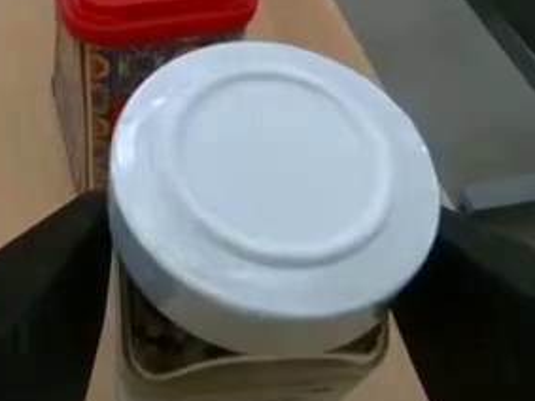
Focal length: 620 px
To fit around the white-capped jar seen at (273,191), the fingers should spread 44 mm.
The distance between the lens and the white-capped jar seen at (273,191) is 81 mm.
